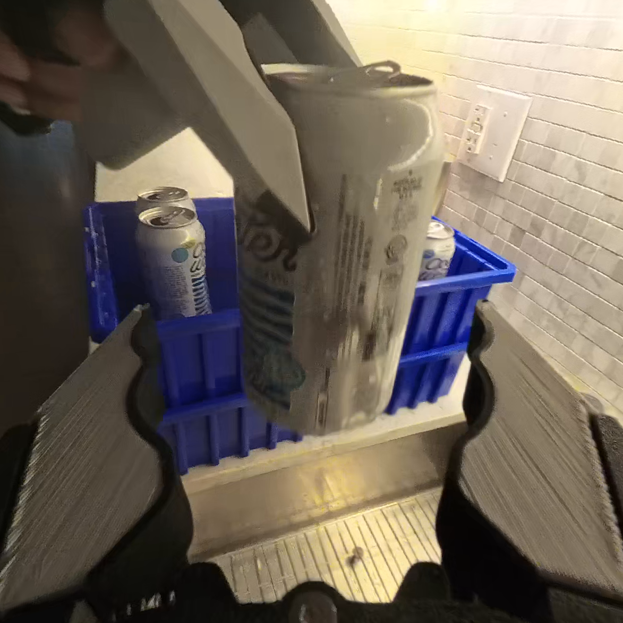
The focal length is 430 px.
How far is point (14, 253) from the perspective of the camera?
2.648m

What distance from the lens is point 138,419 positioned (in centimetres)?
8.5

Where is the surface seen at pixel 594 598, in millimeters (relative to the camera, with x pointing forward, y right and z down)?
(54, 38, 39)

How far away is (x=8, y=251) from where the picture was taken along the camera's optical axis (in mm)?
2659

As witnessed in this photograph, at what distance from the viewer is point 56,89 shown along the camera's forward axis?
5.91 inches

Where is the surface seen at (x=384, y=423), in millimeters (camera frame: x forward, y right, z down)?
(515, 91, 141)

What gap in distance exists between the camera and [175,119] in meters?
0.114

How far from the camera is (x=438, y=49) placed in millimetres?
775

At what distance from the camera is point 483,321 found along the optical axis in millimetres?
118

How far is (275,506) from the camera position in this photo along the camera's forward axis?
50.9 centimetres

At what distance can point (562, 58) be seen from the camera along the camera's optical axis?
0.562 meters
